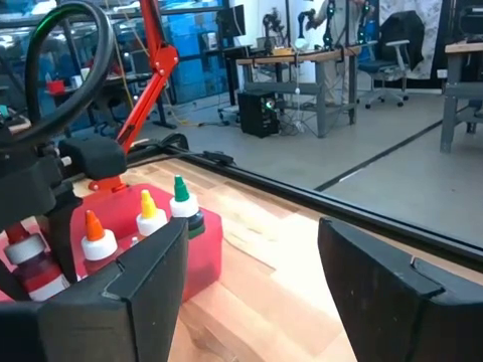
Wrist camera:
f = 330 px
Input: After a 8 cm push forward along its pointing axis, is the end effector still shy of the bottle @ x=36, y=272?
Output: yes
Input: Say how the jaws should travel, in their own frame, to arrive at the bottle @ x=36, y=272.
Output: You'd move 16 cm left, 10 cm down and 11 cm forward.
